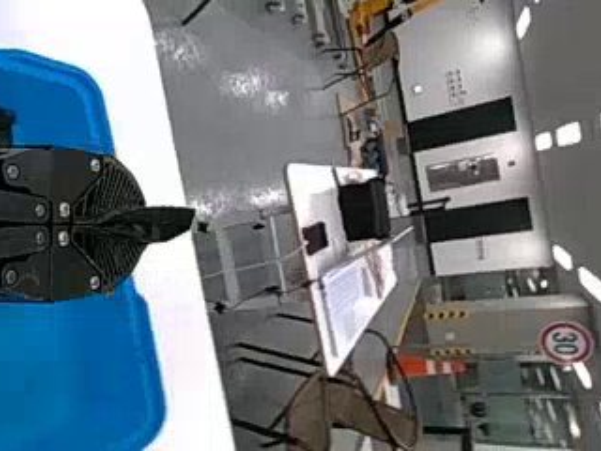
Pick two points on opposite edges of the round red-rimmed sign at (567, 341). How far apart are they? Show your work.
Real span ≈ 46.5 cm
Opposite edges: (567, 322), (567, 365)
Apparent span = 365 − 322 = 43 px
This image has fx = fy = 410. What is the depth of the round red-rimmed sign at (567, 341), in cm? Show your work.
Distance = focal length × real span / apparent span = 410 × 46.5 / 43 = 443.4 cm
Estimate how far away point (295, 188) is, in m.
1.102
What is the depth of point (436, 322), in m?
7.277
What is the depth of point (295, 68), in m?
3.441
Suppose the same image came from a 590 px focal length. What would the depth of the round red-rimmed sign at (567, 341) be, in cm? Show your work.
Distance = focal length × real span / apparent span = 590 × 46.5 / 43 = 638.0 cm
